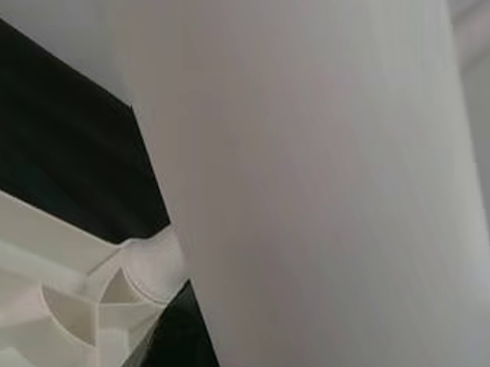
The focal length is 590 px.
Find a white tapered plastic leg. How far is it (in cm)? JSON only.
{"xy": [280, 23], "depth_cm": 5.6}
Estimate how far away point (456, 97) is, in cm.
6.3
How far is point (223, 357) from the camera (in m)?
0.065
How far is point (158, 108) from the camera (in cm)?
6.1
